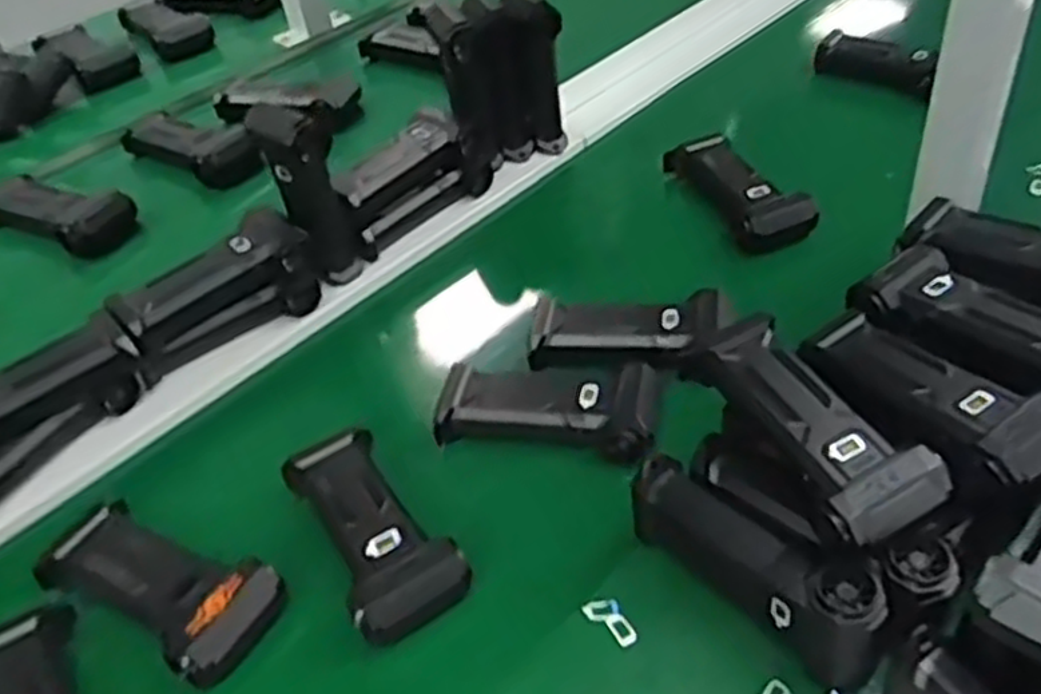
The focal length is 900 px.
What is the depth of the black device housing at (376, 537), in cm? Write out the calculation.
Endpoints: (332, 438), (425, 625)
Actual size ≈ 13.6 cm
Apparent size = √((425 − 332)² + (625 − 438)²) = 209 px
Depth = focal length × actual size / apparent size = 900 × 13.6 / 209 = 58.6 cm
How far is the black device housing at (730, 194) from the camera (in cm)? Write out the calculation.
Endpoints: (694, 140), (794, 244)
Actual size ≈ 13.3 cm
Apparent size = √((794 − 694)² + (244 − 140)²) = 144 px
Depth = focal length × actual size / apparent size = 900 × 13.3 / 144 = 83.1 cm
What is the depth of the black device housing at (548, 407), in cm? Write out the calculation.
Endpoints: (439, 394), (659, 418)
Actual size ≈ 16.0 cm
Apparent size = √((659 − 439)² + (418 − 394)²) = 221 px
Depth = focal length × actual size / apparent size = 900 × 16.0 / 221 = 65.2 cm
